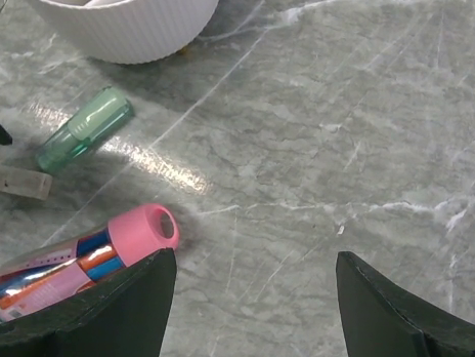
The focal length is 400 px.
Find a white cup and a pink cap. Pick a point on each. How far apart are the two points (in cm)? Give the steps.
White cup: pixel (142, 29), depth ≈ 26.7 cm
Pink cap: pixel (135, 232), depth ≈ 27.6 cm
Offset in the image plane ≈ 13.6 cm
Depth offset = 27.6 - 26.7 = 0.9 cm
Total distance = sqrt(offset in the image plane^2 + depth offset^2) = sqrt(13.6^2 + 0.9^2) = 13.6 cm
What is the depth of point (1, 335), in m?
0.070
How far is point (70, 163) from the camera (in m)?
0.323
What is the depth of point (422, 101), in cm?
33.1
